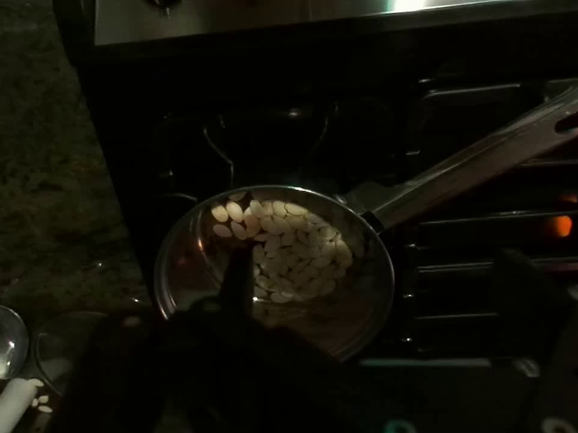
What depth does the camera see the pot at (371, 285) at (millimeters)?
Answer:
About 371 millimeters.
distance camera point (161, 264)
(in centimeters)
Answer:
About 33.2 centimeters.
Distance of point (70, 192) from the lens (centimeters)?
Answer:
About 46.8 centimeters.
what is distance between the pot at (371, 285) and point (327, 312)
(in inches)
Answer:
About 2.5 inches.
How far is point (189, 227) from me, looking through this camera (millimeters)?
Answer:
About 338 millimeters.
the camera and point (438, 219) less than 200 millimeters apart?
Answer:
Nope.
